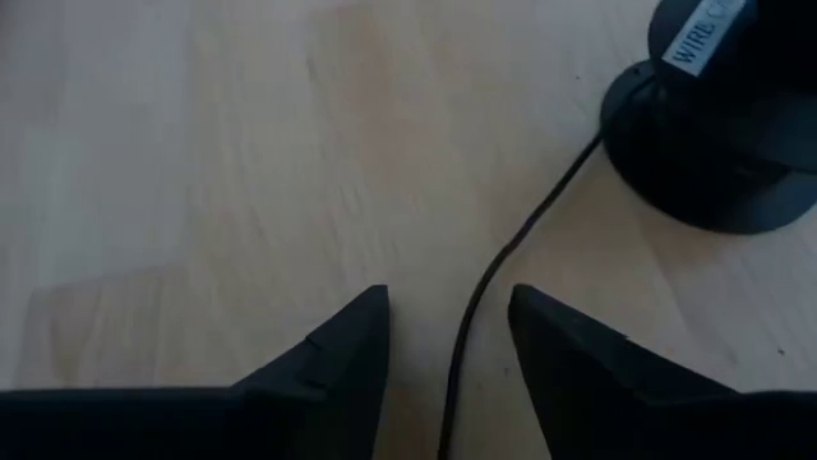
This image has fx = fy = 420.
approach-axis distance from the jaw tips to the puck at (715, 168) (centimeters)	0.7
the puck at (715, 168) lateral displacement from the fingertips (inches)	2.6 to the right
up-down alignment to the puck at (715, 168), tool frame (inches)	1.3 up
